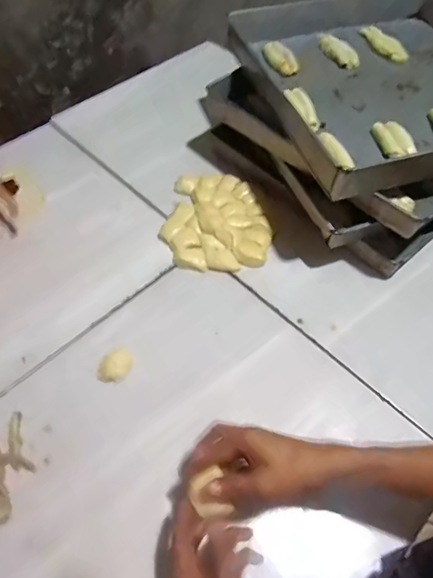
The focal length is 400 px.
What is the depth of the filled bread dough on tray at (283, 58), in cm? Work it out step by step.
Edge pixels: (267, 42), (293, 75)
True size: about 7.7 cm
Size in the image = sqrt((293 - 267)^2 + (75 - 42)^2) = 42 px
Distance = focal length * true size / size in the image = 400 * 7.7 / 42 = 73.3 cm
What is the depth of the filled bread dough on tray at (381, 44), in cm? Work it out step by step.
Edge pixels: (360, 29), (408, 58)
True size: about 11.0 cm
Size in the image = sqrt((408 - 360)^2 + (58 - 29)^2) = 56 px
Distance = focal length * true size / size in the image = 400 * 11.0 / 56 = 78.6 cm
